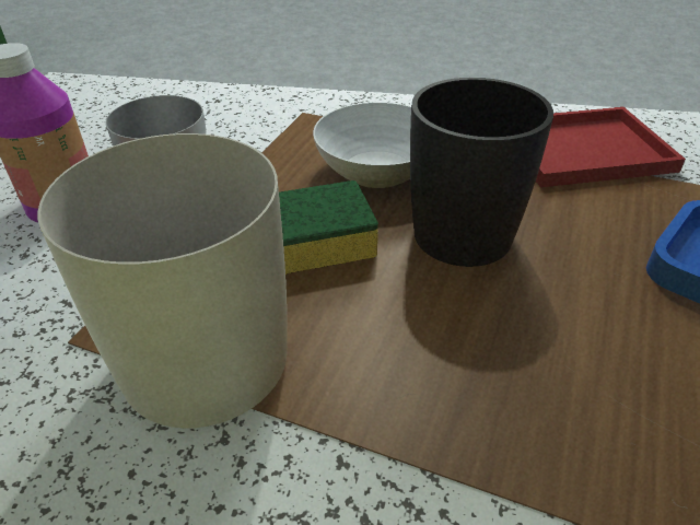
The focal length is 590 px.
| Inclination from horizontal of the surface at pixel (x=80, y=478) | 0° |
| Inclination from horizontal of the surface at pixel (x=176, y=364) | 88° |
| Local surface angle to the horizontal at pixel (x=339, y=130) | 57° |
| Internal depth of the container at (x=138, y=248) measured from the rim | 11.7 centimetres |
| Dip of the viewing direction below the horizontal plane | 40° |
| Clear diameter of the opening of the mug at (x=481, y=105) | 8.4 centimetres |
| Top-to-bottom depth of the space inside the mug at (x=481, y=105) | 10.0 centimetres |
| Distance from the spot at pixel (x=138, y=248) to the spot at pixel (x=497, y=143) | 22.3 centimetres |
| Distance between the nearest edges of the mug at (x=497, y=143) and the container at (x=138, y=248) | 11.2 centimetres |
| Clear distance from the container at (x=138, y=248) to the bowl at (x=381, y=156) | 13.3 centimetres |
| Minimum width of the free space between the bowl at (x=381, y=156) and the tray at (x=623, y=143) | 7.9 centimetres |
